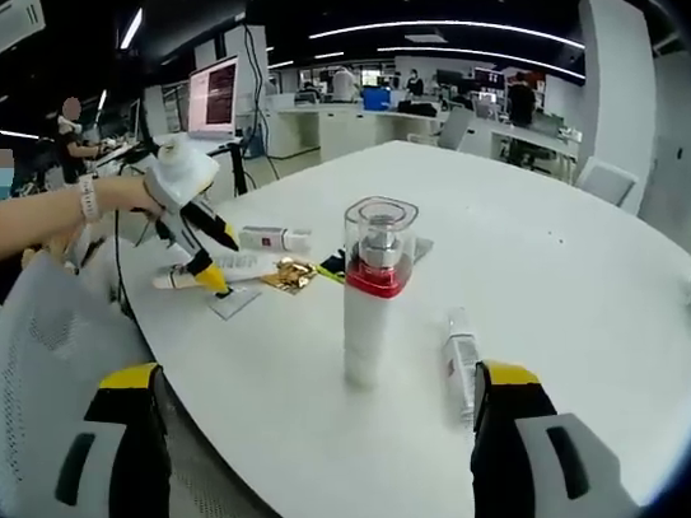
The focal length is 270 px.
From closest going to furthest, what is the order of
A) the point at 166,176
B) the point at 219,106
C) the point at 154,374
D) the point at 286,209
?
the point at 154,374
the point at 166,176
the point at 286,209
the point at 219,106

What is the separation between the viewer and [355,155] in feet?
3.004

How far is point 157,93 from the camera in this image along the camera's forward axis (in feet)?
11.479

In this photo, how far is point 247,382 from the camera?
0.761 ft

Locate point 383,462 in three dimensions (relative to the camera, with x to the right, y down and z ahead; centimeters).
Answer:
(3.5, 16.4, 17.0)

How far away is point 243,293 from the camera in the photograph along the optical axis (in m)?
0.338

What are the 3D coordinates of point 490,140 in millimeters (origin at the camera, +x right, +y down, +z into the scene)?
(1281, -997, 1921)

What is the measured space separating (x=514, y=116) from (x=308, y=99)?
3263 mm

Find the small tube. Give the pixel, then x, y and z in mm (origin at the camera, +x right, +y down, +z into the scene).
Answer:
(461, 357), at (108, 90, 220)

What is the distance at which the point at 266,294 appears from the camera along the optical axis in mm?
338

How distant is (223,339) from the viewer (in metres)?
0.274

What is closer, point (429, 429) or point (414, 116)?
point (429, 429)

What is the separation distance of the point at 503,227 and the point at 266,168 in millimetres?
3380

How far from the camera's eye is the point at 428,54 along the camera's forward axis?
4.198 metres

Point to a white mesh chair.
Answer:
[56,388]

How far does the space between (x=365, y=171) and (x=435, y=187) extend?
21.7 cm

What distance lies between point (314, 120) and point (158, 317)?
4.000 m

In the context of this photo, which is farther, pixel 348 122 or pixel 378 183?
pixel 348 122

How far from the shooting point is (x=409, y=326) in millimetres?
292
